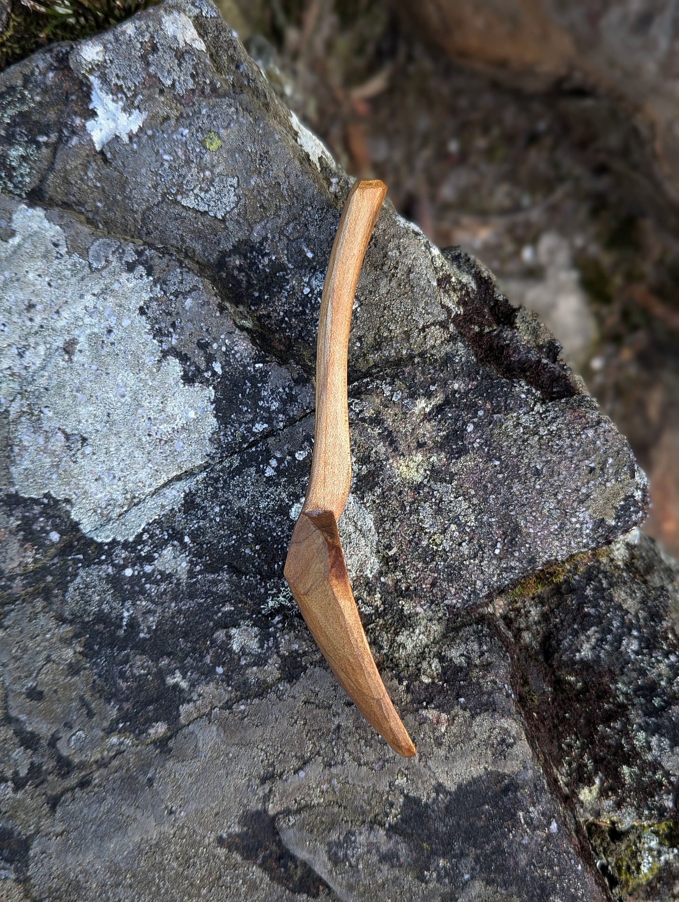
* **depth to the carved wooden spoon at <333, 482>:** 25.8 cm
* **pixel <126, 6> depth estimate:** 29.2 cm
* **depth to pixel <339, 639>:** 24.7 cm
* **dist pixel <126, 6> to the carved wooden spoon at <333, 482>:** 18.4 cm
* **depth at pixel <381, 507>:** 28.2 cm
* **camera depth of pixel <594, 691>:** 28.0 cm
